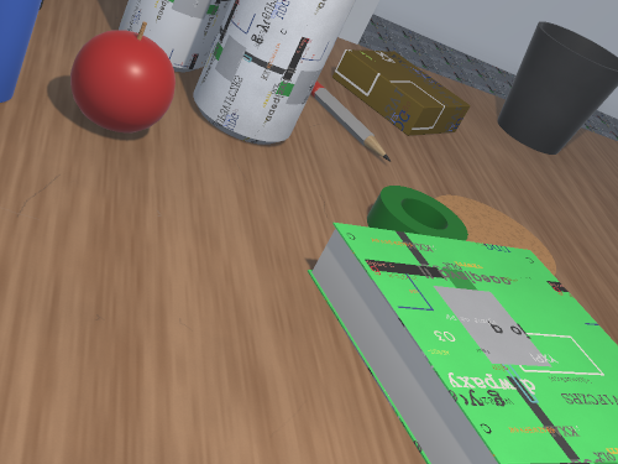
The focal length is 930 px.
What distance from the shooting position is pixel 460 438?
1.296 feet

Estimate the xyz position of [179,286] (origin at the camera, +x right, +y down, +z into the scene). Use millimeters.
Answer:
(-61, 26, 435)

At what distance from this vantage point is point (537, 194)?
752 millimetres

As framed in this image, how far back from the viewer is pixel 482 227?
0.640 m

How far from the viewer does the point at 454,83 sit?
91.4 centimetres

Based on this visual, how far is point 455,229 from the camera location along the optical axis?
1.898 ft

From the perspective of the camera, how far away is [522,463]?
380mm

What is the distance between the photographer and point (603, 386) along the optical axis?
18.25 inches

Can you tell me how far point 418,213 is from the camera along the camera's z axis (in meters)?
0.596

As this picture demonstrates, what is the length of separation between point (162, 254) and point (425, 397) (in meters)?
0.142

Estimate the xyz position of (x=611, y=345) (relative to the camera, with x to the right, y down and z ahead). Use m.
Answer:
(0.159, 0.060, 0.505)
